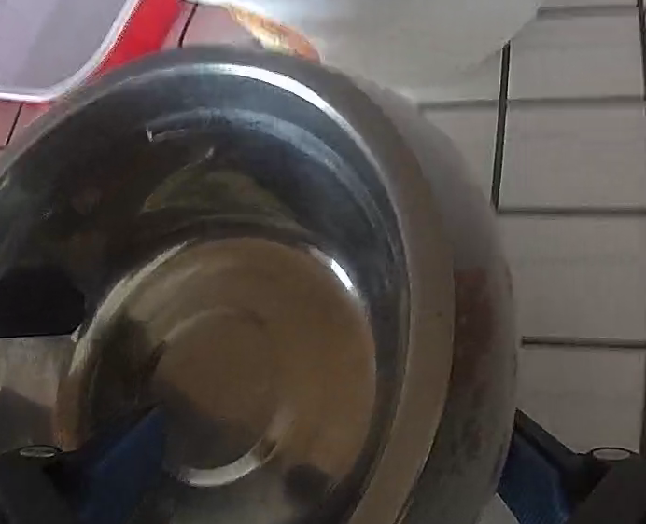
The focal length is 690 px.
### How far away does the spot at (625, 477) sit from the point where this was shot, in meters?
Approximately 0.08 m.

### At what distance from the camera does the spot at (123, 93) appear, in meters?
It's about 0.14 m away.

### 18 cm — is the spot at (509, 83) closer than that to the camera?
No.

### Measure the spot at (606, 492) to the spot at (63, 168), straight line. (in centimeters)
13 cm or so.

